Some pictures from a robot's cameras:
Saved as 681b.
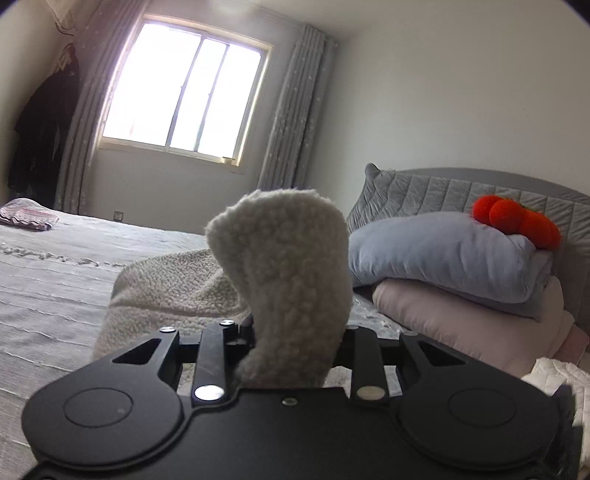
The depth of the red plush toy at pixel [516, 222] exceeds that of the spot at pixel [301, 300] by 51.1 cm.
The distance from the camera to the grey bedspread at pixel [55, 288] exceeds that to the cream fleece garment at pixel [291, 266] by 32.3 cm.
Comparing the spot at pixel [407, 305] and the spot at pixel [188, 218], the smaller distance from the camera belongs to the spot at pixel [407, 305].
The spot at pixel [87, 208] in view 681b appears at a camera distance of 181.0 cm.
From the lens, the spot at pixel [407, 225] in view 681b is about 83.8 cm away.
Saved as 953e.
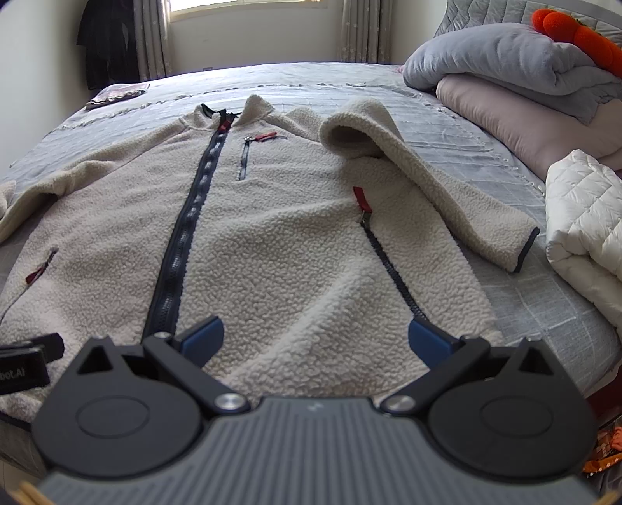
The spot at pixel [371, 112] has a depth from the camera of 38.1 cm.
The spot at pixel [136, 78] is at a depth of 174.7 cm.
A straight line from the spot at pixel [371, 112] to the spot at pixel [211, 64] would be 233.0 cm long.
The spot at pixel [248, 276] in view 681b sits 9.7 cm from the camera.
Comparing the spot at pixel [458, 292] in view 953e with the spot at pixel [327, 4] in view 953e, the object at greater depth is the spot at pixel [327, 4] in view 953e.
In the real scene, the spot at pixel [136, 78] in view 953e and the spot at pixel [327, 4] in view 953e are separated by 173.2 cm, point to point.
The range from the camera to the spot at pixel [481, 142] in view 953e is 55.9 cm.
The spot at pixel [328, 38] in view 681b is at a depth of 226.1 cm.
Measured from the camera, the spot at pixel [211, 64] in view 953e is 198.5 cm away.
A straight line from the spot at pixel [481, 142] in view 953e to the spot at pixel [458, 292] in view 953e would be 51.7 cm long.
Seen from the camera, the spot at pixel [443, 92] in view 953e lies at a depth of 75.1 cm.
